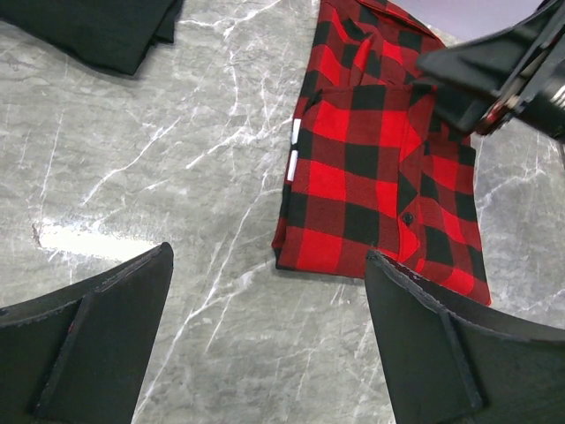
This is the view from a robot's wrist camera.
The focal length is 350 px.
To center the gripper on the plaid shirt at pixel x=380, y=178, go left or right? right
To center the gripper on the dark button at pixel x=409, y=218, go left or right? right
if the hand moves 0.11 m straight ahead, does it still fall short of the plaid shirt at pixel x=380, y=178 Yep
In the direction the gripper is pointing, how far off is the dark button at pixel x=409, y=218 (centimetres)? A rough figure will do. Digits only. 15
